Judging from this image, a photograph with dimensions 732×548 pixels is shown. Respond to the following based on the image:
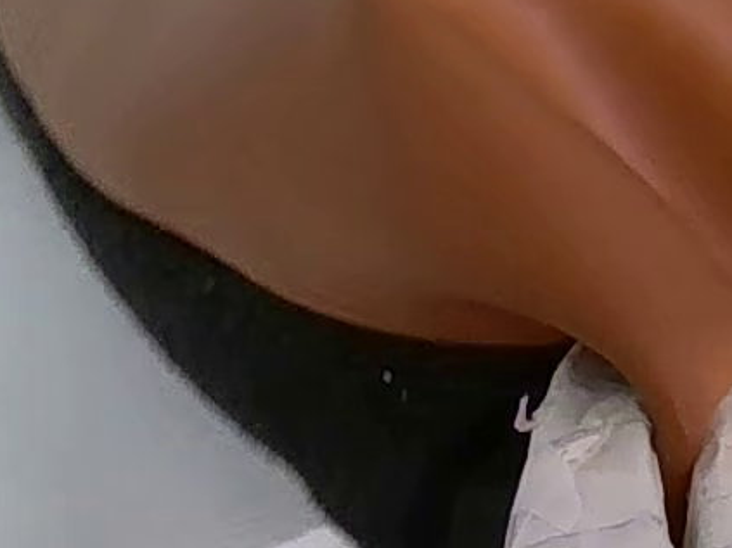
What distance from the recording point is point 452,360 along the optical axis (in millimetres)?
144

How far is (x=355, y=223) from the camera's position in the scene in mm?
150

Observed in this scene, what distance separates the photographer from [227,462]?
309mm

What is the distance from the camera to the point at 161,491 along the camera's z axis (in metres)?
0.302

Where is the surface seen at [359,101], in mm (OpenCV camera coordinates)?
(0, -21, 147)

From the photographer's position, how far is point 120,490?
302mm

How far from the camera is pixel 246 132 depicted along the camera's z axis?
0.167 m

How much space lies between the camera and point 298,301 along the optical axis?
16.1cm

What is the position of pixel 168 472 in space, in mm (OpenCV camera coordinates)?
(-51, 53, 306)

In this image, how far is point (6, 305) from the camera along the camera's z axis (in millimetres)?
333

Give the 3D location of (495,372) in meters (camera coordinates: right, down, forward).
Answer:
(0.016, 0.012, 0.139)

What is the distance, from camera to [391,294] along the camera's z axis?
0.488 feet
